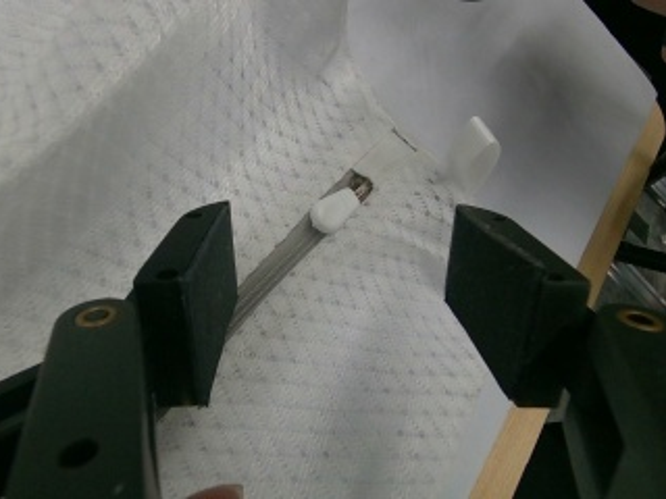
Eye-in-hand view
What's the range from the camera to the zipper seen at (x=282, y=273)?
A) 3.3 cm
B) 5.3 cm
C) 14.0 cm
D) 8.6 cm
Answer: C
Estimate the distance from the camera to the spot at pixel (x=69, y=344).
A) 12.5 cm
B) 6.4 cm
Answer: B
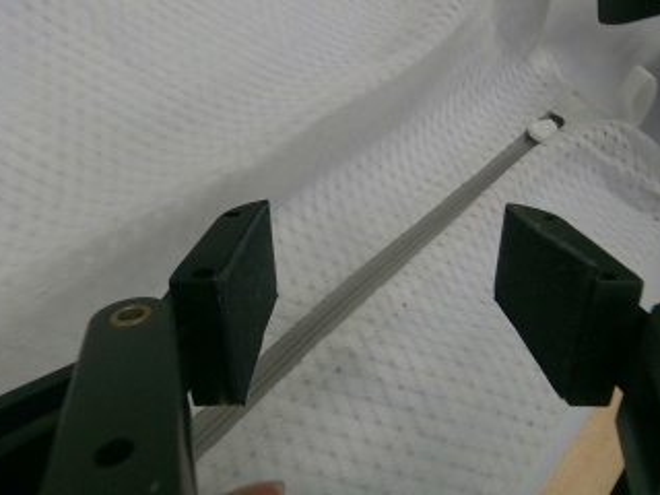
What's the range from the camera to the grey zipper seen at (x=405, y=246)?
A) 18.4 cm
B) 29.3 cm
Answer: A
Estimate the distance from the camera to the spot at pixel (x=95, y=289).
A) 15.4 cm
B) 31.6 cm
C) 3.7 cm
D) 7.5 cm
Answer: A
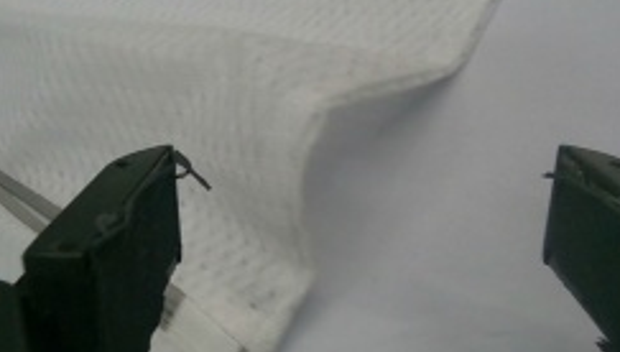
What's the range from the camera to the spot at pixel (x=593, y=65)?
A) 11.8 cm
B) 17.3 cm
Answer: B
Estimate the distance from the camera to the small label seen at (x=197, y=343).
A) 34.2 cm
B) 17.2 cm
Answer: B
